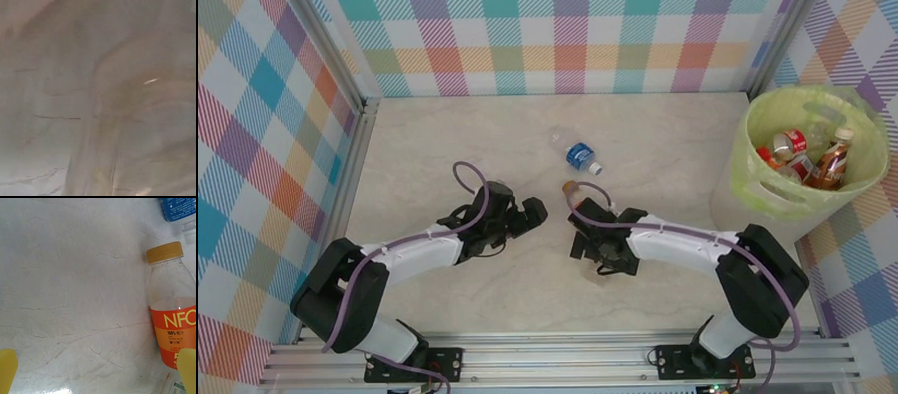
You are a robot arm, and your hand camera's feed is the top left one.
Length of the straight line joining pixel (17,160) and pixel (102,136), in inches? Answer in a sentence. The segment joining pixel (17,160) and pixel (102,136) has a length of 1.2 inches.
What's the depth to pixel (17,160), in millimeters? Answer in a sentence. Pixel (17,160) appears at a camera distance of 124 millimeters.
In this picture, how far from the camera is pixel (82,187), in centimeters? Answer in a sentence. Relative to the camera, pixel (82,187) sits at a depth of 12.1 centimeters.
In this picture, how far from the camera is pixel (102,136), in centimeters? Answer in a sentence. From the viewpoint of this photo, pixel (102,136) is 11.6 centimeters away.
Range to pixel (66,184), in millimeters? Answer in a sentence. Measured from the camera, pixel (66,184) is 122 millimeters away.
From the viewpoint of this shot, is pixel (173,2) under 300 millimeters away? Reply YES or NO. YES
